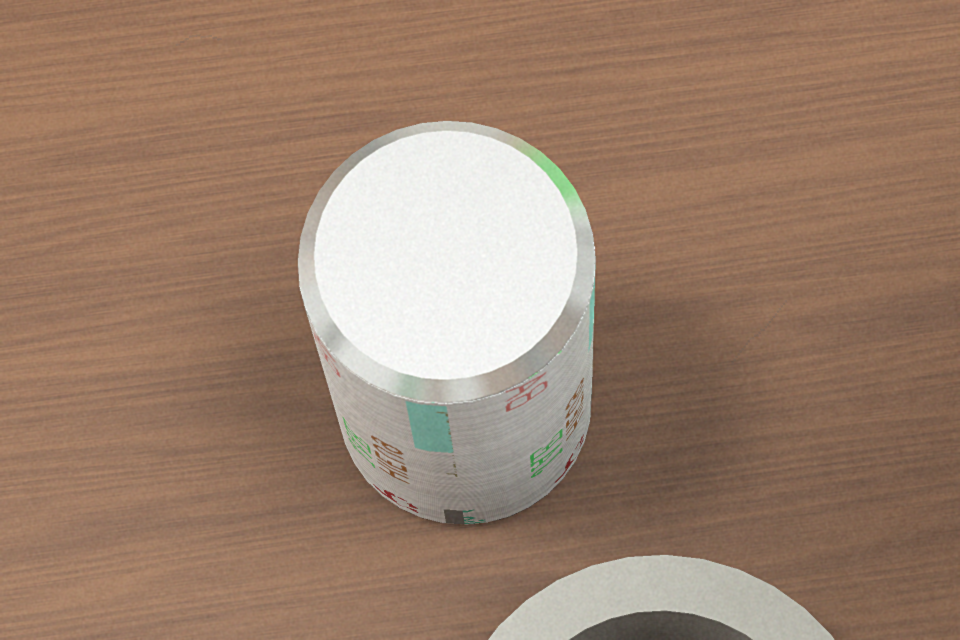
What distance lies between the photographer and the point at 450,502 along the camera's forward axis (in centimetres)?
68.5

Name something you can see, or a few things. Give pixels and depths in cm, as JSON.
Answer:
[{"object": "can", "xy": [453, 318], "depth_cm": 60.0}]

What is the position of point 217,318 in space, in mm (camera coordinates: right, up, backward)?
(-70, 0, -730)

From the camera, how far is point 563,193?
1.998ft

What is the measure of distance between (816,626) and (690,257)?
12.2 centimetres

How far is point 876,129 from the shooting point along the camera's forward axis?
74.1cm

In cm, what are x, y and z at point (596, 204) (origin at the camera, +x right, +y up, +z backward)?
(3.1, 3.1, -73.7)

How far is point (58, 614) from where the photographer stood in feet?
2.320

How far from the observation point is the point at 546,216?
60.7 centimetres

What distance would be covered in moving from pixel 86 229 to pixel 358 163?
0.493 ft

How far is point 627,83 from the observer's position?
0.747 m

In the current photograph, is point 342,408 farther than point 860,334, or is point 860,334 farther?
point 860,334

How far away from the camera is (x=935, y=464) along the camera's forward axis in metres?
0.712

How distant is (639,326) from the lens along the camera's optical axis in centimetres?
72.6

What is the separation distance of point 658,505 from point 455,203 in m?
0.137

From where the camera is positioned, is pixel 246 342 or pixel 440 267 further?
pixel 246 342

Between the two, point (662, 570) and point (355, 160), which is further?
point (662, 570)

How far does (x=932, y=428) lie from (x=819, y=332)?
0.127ft
